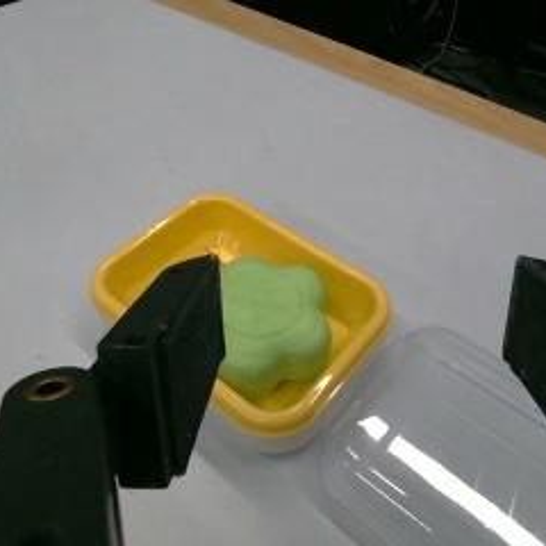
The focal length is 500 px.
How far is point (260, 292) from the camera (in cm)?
21.9
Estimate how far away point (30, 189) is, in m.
0.33
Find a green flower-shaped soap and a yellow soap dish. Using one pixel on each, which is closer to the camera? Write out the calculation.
Green flower-shaped soap: pixel (276, 319), depth ≈ 20.9 cm
Yellow soap dish: pixel (358, 303), depth ≈ 24.3 cm
Compare the depths: 20.9 < 24.3
Answer: green flower-shaped soap
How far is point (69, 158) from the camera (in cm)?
34.7
